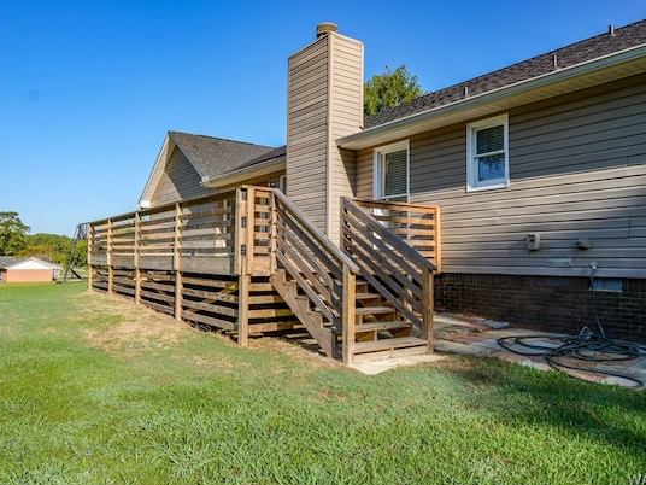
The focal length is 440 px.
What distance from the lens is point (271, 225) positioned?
18.5 feet

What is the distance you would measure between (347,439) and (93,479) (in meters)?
1.30

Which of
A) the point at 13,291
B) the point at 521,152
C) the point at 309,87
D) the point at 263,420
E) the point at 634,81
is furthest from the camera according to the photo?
the point at 13,291

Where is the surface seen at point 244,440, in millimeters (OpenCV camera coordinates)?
(-443, 1107, 2425)

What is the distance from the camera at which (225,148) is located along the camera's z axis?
50.0 ft

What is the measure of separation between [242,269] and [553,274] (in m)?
4.04

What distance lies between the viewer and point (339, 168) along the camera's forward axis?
27.8 ft

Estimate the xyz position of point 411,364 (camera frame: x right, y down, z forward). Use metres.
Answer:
(0.82, 1.15, 4.15)

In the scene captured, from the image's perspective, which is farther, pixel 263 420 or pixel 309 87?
pixel 309 87

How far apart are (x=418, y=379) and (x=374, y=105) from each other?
22147 mm

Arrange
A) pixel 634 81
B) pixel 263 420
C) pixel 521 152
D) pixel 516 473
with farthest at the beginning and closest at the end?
pixel 521 152 > pixel 634 81 > pixel 263 420 > pixel 516 473

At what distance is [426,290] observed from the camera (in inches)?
189

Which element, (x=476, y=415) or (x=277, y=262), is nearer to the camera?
(x=476, y=415)

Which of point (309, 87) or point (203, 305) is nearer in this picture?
point (203, 305)

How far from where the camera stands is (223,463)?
7.14 feet

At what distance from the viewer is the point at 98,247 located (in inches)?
418

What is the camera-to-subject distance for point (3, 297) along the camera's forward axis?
34.0 ft

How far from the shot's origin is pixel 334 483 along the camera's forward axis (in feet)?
6.57

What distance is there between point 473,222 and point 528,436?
15.4 feet

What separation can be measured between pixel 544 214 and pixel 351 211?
2629 millimetres

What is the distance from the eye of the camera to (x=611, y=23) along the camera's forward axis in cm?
744

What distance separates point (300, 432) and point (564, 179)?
16.6 feet

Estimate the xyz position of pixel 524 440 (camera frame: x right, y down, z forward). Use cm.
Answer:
(109, 107, 244)
